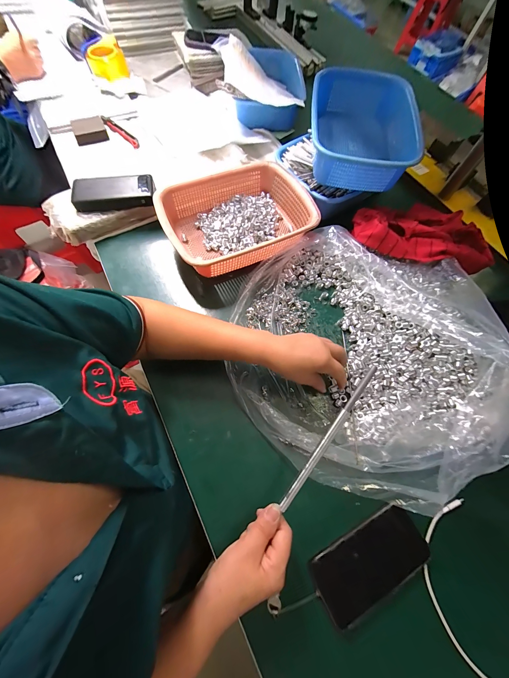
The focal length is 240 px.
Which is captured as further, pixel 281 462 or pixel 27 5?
pixel 27 5

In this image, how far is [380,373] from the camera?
41.5cm

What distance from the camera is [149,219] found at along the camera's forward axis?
0.525 meters

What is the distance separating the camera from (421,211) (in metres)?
0.542

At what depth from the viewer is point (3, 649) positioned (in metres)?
0.114

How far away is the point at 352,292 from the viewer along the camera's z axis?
478 millimetres

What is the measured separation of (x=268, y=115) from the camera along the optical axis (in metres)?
0.634

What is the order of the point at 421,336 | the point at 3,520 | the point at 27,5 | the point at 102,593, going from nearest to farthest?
the point at 3,520 < the point at 102,593 < the point at 421,336 < the point at 27,5

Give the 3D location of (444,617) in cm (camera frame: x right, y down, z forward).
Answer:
(24.5, 35.9, 30.8)

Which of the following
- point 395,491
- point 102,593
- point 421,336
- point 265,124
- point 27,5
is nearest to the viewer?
point 102,593

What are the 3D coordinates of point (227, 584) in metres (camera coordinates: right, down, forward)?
(-0.029, 0.259, 0.252)

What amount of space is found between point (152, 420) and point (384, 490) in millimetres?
323

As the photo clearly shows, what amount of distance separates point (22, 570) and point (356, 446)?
0.370 meters

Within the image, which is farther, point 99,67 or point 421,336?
point 99,67

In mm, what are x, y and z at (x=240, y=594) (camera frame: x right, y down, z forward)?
(-15, 264, 246)

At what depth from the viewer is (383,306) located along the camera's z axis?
45.8 cm

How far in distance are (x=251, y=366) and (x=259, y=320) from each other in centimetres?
9.5

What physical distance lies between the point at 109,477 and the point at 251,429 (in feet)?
0.777

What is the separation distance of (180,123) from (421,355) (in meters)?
0.908

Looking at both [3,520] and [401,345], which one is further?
[401,345]

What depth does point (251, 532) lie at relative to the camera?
279 millimetres

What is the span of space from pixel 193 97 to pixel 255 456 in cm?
98.7

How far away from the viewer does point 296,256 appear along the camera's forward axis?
50.4 cm
